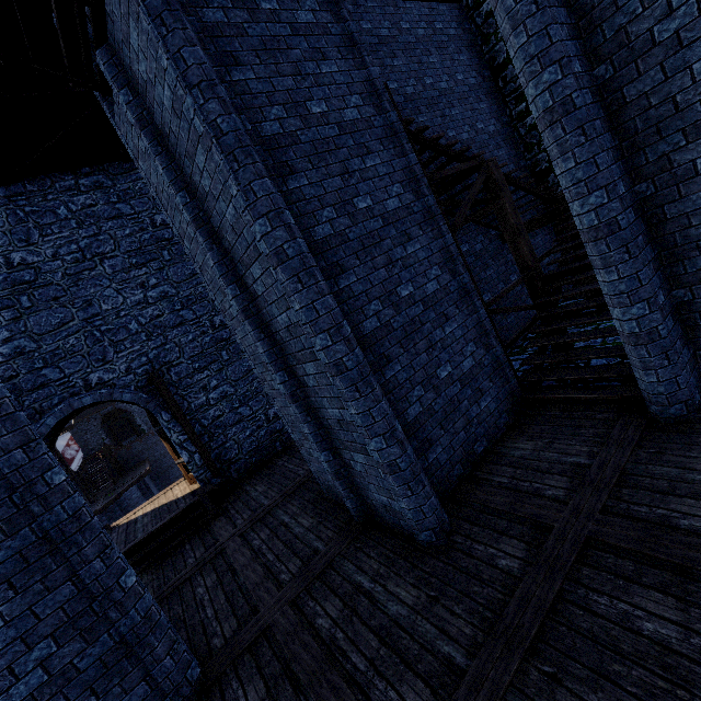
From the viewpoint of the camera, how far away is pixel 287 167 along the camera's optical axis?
480 cm

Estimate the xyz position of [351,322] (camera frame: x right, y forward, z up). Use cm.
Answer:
(1, 502, 40)

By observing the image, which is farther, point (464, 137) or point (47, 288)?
point (464, 137)

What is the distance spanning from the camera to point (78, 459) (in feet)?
85.2

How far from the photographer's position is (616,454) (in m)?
4.67

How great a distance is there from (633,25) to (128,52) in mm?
5978

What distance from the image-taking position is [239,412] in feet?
36.2

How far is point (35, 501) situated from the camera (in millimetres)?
3795

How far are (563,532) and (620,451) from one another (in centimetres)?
154

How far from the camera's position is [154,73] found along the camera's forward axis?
4.18 meters

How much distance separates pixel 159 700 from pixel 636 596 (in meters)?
5.29

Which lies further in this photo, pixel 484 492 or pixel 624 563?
pixel 484 492

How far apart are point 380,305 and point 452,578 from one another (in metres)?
3.68

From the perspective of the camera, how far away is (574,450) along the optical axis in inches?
202

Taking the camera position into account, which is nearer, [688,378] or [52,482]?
[52,482]

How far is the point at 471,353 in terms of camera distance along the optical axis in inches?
246

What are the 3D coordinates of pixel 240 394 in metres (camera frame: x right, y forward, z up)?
(-3.50, 11.13, -1.41)

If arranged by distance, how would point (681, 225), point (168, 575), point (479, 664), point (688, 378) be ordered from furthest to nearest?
point (168, 575) → point (688, 378) → point (681, 225) → point (479, 664)

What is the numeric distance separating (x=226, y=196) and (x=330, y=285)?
5.57 ft

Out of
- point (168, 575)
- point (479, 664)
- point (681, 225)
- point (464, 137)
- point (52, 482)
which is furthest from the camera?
point (464, 137)

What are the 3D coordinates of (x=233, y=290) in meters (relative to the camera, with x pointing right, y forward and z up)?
(-1.76, 5.28, 0.90)

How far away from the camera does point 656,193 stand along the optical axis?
4.41 m

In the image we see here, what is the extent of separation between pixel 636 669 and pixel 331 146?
258 inches
